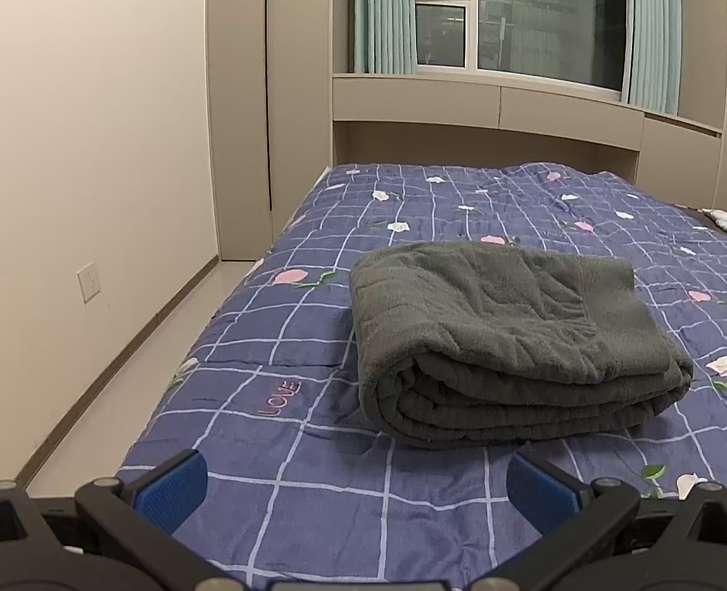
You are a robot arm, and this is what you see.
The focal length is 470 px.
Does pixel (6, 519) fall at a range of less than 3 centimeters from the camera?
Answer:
No.
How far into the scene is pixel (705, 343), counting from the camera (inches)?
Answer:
18.0 inches.
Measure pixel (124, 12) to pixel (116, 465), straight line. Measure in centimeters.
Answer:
134.6 centimeters.
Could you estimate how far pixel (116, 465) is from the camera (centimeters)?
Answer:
99.3 centimeters.
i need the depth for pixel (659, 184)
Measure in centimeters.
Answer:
180.7 centimeters.
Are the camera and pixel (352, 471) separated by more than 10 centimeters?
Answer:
Yes.
